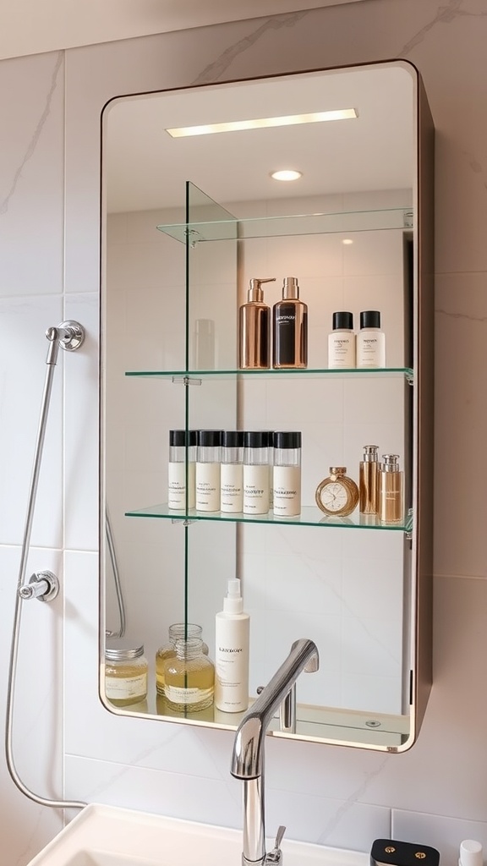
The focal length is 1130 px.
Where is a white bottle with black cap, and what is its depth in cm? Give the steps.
Pixel: (287, 473)
Endpoints: (287, 430), (287, 516)
Size in pixels = 516 - 430 = 86 px
Physical size ~ 11.3 cm
Distance = focal length * physical size / size in pixels = 1130 * 11.3 / 86 = 148.5 cm
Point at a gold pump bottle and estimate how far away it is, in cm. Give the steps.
Pixel: (254, 329)
Endpoints: (252, 367), (257, 280)
Size in pixels = sqrt((257 - 252)**2 + (367 - 280)**2) = 87 px
Physical size ~ 11.7 cm
Distance = focal length * physical size / size in pixels = 1130 * 11.7 / 87 = 152.0 cm
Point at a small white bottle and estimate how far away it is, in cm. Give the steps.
Pixel: (232, 652)
Endpoints: (231, 711), (232, 579)
Size in pixels = sqrt((232 - 231)**2 + (711 - 579)**2) = 132 px
Physical size ~ 17.9 cm
Distance = focal length * physical size / size in pixels = 1130 * 17.9 / 132 = 153.2 cm
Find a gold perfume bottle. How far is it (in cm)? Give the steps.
Pixel: (391, 490)
Endpoints: (390, 454), (391, 524)
Size in pixels = sqrt((391 - 390)**2 + (524 - 454)**2) = 70 px
Physical size ~ 9.1 cm
Distance = focal length * physical size / size in pixels = 1130 * 9.1 / 70 = 146.9 cm
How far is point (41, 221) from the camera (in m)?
1.717
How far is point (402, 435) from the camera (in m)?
1.472
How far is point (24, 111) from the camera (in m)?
1.725
